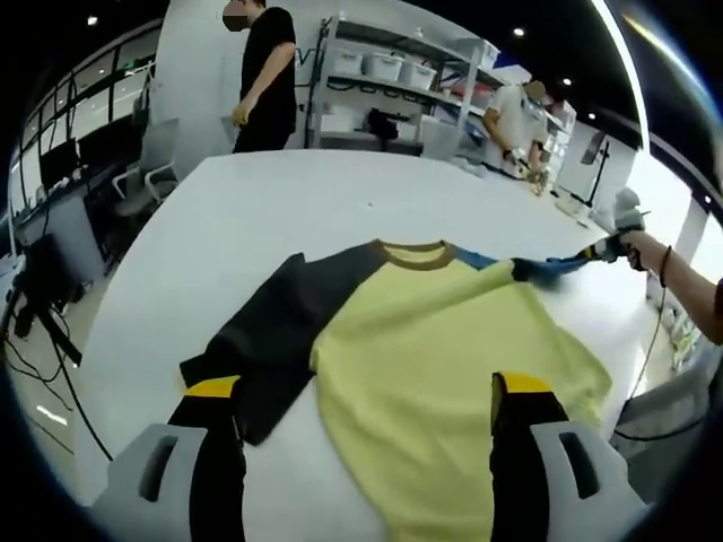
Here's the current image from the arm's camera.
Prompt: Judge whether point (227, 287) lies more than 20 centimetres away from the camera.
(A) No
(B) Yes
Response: (B) Yes

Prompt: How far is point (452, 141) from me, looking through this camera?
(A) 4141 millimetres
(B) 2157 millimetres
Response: (B) 2157 millimetres

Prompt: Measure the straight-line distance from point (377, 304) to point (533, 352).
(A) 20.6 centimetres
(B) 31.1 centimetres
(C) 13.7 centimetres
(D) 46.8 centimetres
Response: (A) 20.6 centimetres

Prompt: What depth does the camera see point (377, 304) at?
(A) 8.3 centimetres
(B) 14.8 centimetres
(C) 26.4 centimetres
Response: (C) 26.4 centimetres

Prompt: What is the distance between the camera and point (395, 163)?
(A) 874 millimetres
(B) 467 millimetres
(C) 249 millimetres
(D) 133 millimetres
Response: (A) 874 millimetres

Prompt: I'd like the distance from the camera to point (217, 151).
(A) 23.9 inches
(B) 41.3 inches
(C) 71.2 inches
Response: (C) 71.2 inches

